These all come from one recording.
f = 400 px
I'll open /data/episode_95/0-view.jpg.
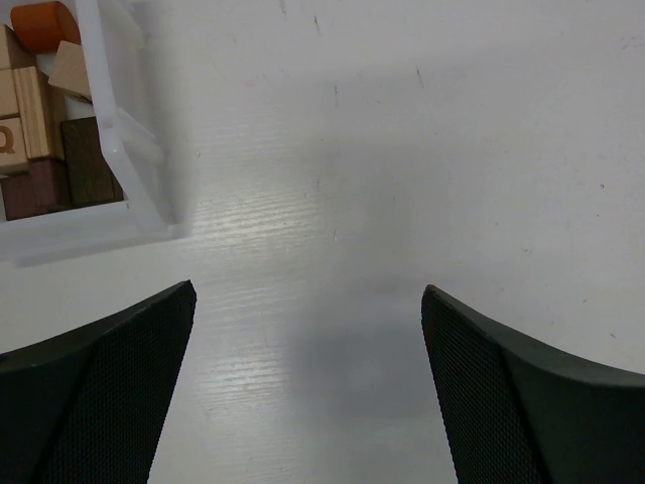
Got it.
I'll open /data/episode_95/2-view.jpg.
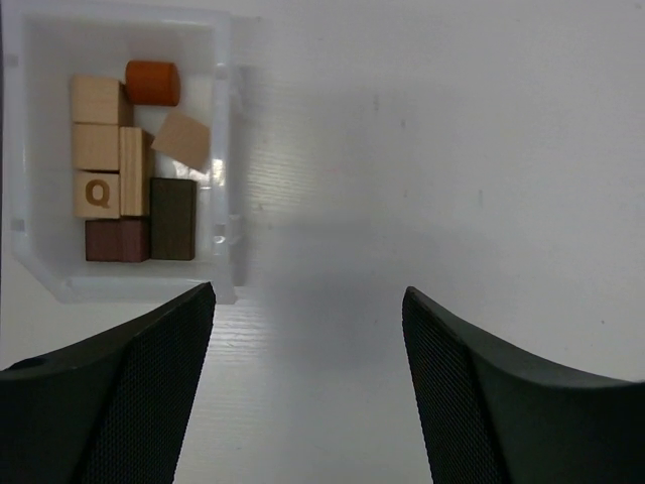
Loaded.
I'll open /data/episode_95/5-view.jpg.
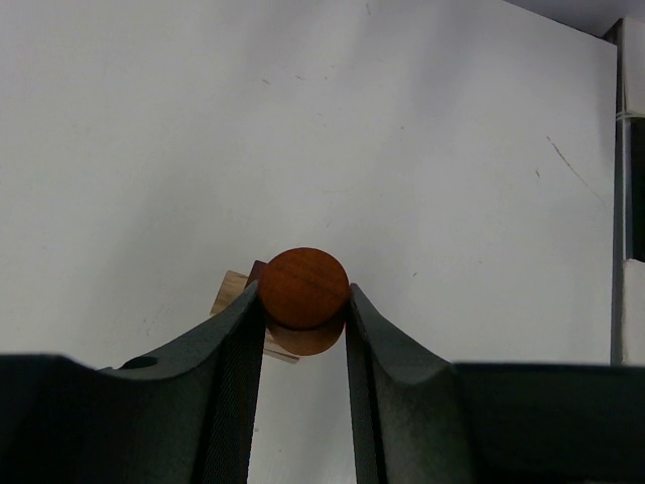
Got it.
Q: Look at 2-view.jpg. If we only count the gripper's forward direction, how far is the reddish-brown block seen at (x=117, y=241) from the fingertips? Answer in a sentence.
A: Projected onto the approach axis, the distance from the fingertips to the reddish-brown block seen at (x=117, y=241) comes to 9.5 centimetres.
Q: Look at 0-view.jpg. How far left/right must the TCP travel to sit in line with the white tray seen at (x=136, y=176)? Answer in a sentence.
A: Seen from the wrist camera, the white tray seen at (x=136, y=176) is offset from the fingertips by 10.5 centimetres to the left.
